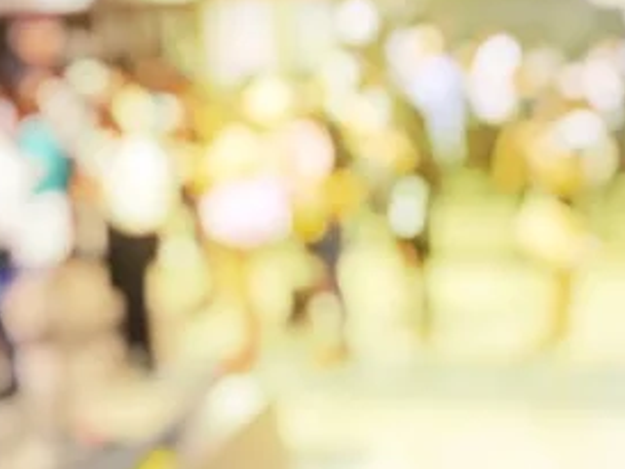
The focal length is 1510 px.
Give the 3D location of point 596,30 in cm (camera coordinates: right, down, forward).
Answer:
(310, -223, 1634)

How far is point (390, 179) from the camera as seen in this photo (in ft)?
30.9

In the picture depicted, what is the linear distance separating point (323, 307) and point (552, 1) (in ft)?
27.5

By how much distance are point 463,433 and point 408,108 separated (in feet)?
16.7

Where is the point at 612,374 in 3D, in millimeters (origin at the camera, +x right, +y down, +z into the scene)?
(1729, 805, 8589)

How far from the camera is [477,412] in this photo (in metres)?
7.97

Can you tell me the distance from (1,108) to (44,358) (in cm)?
160

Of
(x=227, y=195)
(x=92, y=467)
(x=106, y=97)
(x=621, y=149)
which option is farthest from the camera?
(x=621, y=149)

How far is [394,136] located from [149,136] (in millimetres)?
1671

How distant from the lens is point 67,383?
8387 millimetres

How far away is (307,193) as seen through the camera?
854cm

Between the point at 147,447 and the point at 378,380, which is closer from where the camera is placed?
the point at 147,447

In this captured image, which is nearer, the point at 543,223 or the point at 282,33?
the point at 543,223

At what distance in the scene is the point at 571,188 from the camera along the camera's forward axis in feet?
28.2

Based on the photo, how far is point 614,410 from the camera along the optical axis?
25.8 ft

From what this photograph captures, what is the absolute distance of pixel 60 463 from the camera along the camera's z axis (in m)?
5.04

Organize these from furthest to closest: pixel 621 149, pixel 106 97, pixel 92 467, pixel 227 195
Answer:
pixel 621 149, pixel 106 97, pixel 227 195, pixel 92 467

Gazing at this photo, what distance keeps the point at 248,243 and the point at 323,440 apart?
130 centimetres

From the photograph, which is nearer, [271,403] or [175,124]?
[271,403]

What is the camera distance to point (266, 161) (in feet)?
27.3

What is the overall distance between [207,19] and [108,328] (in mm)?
5600

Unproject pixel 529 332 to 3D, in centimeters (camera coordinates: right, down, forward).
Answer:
(141, 64, 967)

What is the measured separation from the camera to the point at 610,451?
7199 millimetres
